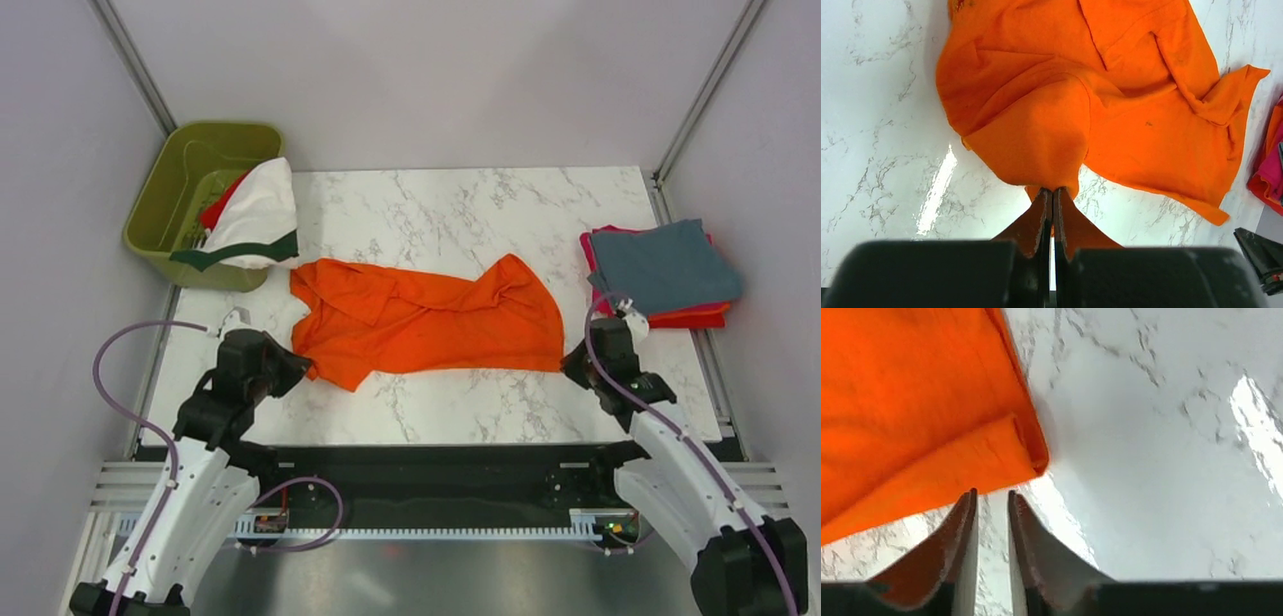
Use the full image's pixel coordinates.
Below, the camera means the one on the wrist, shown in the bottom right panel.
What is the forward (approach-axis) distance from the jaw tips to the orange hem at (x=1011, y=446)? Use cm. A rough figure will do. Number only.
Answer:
4
